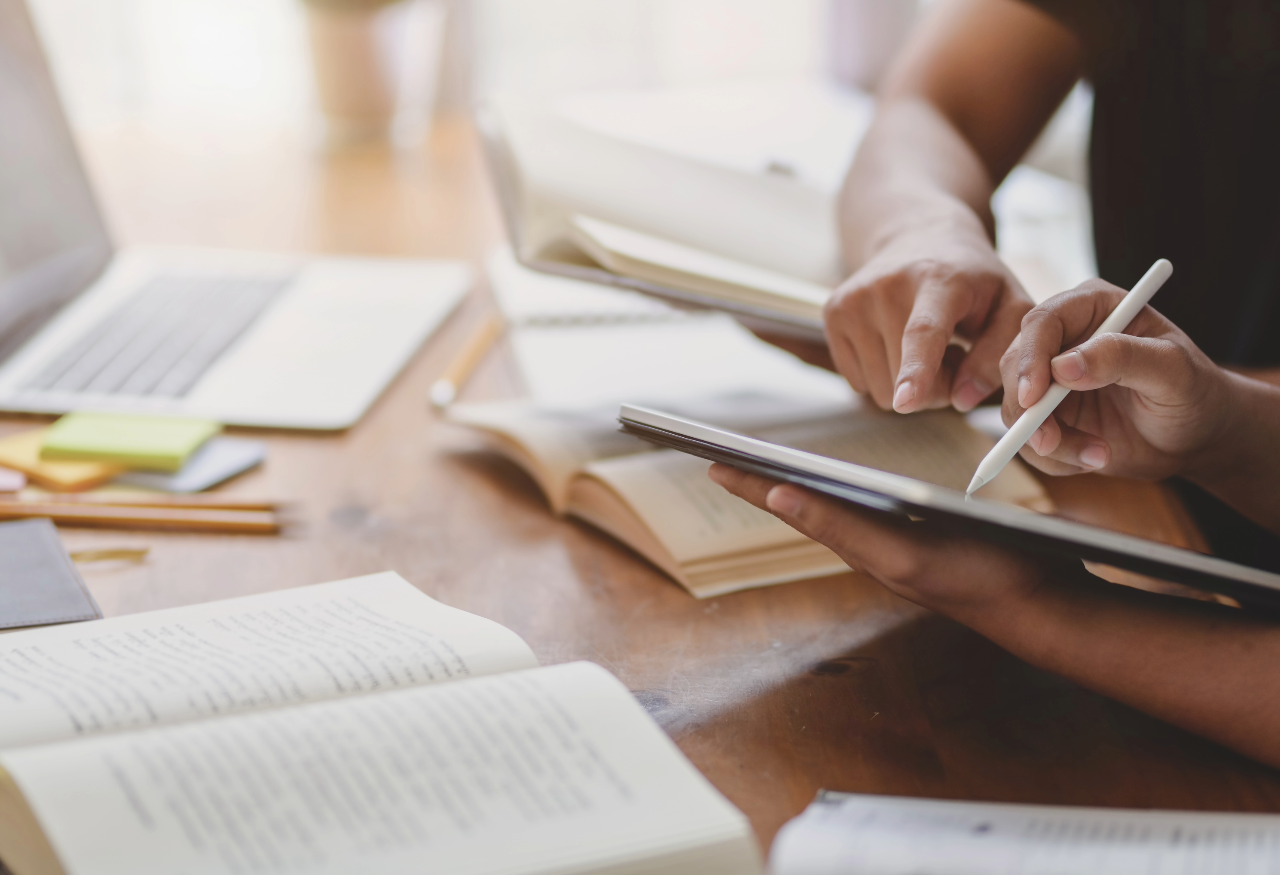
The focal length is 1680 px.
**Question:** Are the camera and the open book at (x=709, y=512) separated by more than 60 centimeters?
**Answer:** yes

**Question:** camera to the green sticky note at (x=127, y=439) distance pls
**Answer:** 82.8 centimeters

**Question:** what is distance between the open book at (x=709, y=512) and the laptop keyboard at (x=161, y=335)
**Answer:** 39.4 centimeters

